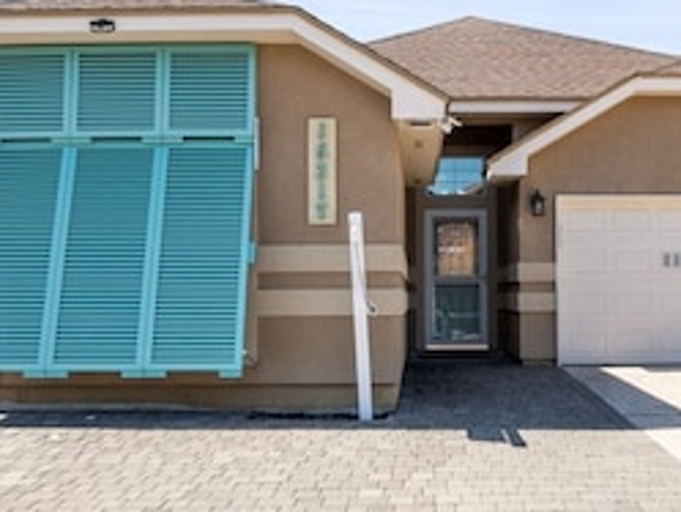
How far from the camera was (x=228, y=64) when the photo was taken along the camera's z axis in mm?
9126

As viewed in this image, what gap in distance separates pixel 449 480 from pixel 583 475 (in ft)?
3.25

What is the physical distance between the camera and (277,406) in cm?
904

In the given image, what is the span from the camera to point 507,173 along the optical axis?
40.6ft

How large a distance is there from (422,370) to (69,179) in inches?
230

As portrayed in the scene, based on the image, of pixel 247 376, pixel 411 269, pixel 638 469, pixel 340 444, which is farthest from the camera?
pixel 411 269

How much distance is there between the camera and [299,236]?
9093mm

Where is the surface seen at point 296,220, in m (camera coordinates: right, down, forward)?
(-0.44, -0.37, 9.11)

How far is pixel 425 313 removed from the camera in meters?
15.3

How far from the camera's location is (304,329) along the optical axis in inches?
355

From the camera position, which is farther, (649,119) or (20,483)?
(649,119)

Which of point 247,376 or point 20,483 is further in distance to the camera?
point 247,376

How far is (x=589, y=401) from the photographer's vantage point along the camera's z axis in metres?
9.13

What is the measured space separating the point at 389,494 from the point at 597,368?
7060mm

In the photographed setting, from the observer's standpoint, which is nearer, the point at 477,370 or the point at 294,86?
the point at 294,86

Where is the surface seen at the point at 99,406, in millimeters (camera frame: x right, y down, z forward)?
(-2504, 1593, 9081)

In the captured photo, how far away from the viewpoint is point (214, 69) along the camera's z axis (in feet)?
29.9

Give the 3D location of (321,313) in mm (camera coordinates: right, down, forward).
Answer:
(-181, 617, 9014)

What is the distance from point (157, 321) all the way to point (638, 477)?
4.85 m

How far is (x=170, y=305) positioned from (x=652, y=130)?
7732 mm

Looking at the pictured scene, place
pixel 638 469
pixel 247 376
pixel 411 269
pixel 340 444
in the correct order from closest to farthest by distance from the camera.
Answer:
1. pixel 638 469
2. pixel 340 444
3. pixel 247 376
4. pixel 411 269

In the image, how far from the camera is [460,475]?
20.2ft

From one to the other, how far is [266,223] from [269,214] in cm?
9
